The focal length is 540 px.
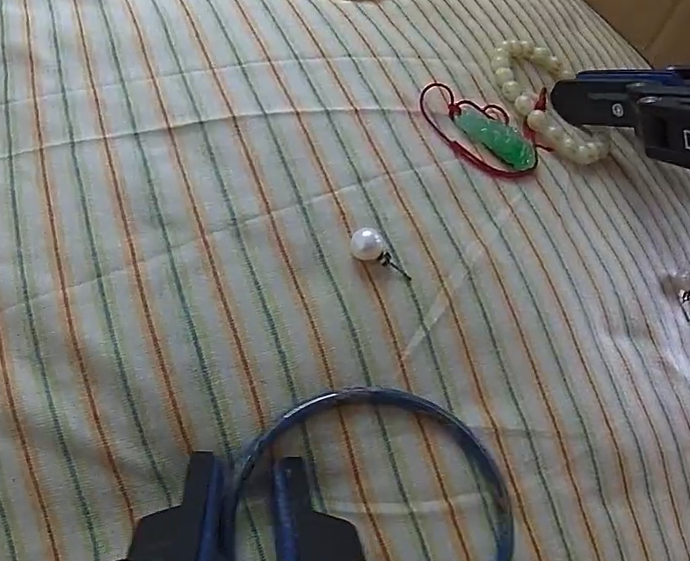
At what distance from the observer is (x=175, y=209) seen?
133 millimetres

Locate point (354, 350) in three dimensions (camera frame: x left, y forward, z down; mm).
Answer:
(-2, 129, 17)

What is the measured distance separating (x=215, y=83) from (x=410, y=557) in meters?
0.141

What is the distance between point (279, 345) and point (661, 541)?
12.9 centimetres

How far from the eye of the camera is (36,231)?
119 millimetres

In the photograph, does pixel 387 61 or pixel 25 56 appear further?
pixel 387 61

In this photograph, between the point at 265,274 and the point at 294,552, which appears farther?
the point at 265,274

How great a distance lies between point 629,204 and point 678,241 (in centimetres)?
2.7

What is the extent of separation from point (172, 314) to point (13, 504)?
57mm

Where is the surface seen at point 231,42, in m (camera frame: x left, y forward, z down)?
(0.035, 0.166, -0.080)

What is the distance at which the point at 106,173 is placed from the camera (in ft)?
0.433

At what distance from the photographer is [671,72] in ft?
0.576

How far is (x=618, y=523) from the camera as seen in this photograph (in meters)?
0.129

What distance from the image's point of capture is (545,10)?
9.28 inches

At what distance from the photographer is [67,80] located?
0.143 metres

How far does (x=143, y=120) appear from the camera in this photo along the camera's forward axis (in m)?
0.143

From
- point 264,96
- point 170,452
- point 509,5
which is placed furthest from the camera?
point 509,5

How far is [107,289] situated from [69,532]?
5.7 cm

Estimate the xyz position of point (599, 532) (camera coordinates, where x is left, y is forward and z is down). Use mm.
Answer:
(-73, 126, 65)

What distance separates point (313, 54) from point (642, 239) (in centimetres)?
13.3

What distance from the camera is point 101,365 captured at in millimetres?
111

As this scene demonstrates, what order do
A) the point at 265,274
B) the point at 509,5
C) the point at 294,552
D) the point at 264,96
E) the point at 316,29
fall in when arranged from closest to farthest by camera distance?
the point at 294,552 < the point at 265,274 < the point at 264,96 < the point at 316,29 < the point at 509,5
